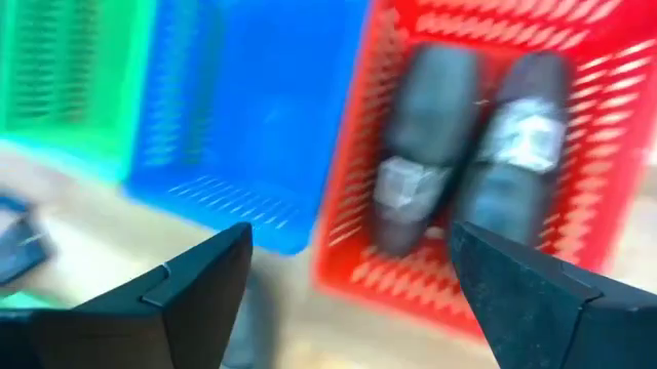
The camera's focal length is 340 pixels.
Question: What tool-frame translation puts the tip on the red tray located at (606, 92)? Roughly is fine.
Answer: right 11 centimetres, up 4 centimetres, forward 5 centimetres

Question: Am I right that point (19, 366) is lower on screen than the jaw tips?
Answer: yes

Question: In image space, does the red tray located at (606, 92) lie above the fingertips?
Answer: yes

